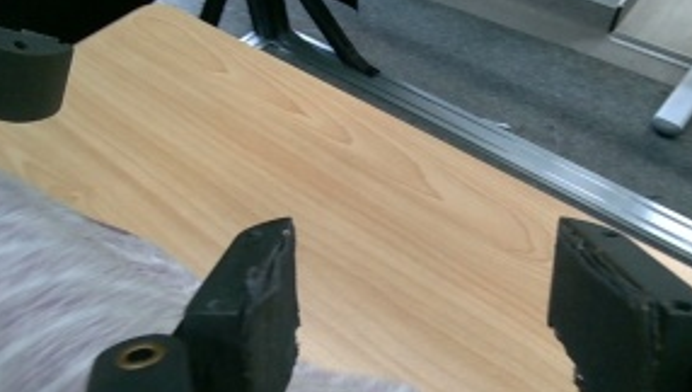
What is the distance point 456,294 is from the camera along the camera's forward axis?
12.35 inches

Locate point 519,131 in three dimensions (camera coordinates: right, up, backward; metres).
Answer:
(0.416, 0.153, -1.246)

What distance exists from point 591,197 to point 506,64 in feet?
1.537

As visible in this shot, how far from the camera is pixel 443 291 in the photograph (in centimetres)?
31.5

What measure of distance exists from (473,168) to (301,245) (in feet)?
0.441

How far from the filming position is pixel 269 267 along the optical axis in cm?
8.5

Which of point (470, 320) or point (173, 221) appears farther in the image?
point (173, 221)

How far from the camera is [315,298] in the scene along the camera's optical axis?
1.052 ft

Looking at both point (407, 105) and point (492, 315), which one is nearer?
point (492, 315)

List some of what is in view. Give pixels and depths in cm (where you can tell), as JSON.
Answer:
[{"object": "towel", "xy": [13, 289]}, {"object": "metal rail", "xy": [642, 211], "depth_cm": 107.5}]

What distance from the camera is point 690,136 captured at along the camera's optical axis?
1193 millimetres

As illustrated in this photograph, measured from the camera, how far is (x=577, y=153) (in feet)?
3.901

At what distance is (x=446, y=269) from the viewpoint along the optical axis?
32.5 centimetres

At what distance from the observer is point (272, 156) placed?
400 millimetres

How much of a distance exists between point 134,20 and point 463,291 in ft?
1.367

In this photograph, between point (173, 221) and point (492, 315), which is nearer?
point (492, 315)

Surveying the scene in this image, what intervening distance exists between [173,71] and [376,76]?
97.5 centimetres

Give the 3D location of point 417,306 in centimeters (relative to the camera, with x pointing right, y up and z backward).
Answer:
(4.3, -6.6, -31.1)
